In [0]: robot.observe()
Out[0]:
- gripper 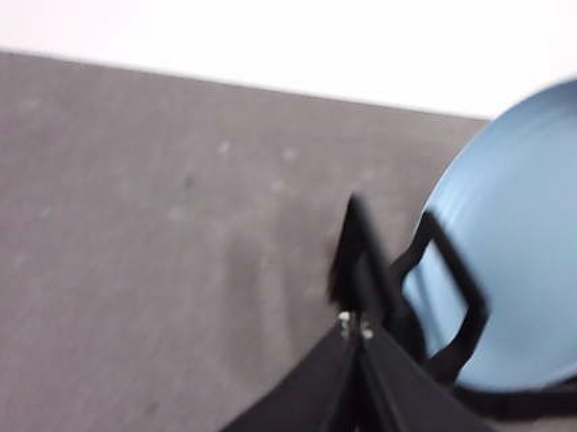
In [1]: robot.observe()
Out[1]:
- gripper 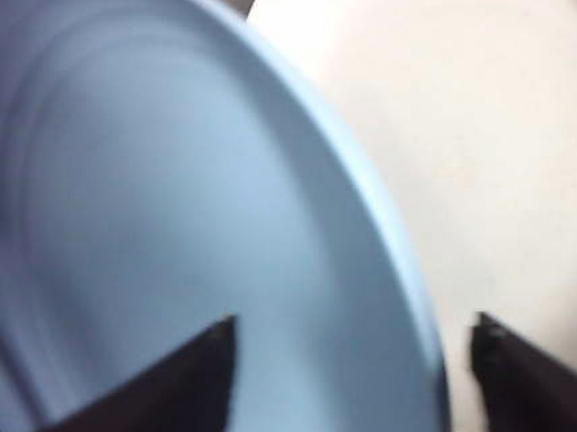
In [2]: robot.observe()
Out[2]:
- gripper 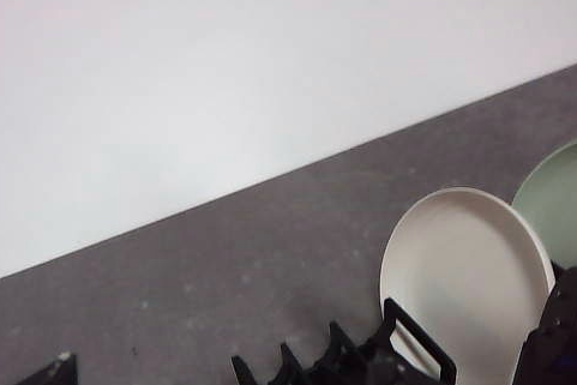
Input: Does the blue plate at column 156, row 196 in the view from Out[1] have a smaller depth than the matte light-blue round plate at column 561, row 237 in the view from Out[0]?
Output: Yes
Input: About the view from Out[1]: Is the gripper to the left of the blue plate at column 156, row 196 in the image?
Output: No
